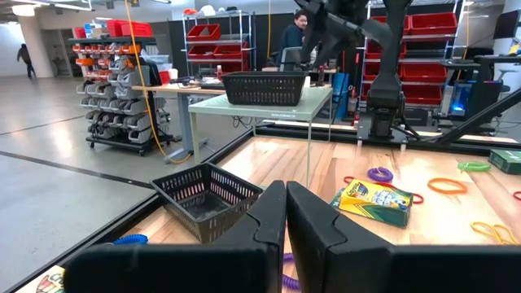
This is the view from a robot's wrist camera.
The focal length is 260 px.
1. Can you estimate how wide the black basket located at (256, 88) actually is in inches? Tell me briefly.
2.2 inches or so.
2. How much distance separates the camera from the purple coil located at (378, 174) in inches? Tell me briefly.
21.0 inches.
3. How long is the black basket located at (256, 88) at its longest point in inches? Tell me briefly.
5.4 inches end to end.
